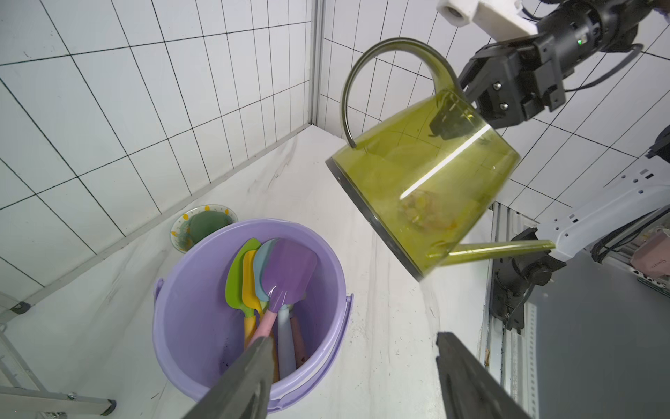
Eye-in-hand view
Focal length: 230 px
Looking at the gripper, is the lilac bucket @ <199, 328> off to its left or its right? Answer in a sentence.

The lateral correction needed for the lilac bucket @ <199, 328> is to the left.

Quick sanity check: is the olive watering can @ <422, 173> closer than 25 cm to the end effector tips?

yes

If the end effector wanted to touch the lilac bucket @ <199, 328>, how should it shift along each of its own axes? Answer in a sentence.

The TCP reaches the lilac bucket @ <199, 328> after a tool-frame translation of 18.7 cm left, 17.1 cm down and 14.1 cm forward.

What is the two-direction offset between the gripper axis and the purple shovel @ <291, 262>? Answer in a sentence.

Aligning the claw with the purple shovel @ <291, 262> in the gripper frame takes 8.0 cm left and 13.2 cm down.

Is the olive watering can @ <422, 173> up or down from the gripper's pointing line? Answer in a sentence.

In the gripper's own frame, pointing straight at the olive watering can @ <422, 173> requires the gripper to move up.

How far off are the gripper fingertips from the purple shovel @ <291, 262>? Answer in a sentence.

Distance from the claw tips to the purple shovel @ <291, 262> is estimated at 26.4 cm.

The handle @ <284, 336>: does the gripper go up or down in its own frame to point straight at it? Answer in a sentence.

In the gripper's own frame, pointing straight at the handle @ <284, 336> requires the gripper to move down.

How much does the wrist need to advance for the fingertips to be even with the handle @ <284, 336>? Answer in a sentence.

Measured along the approach axis, the fingertips are short of the handle @ <284, 336> by 16.9 cm.

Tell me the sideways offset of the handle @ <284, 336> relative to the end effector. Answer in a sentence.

The left/right displacement of the handle @ <284, 336> relative to the tool tip is 9.1 cm left.

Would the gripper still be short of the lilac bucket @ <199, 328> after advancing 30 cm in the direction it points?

no

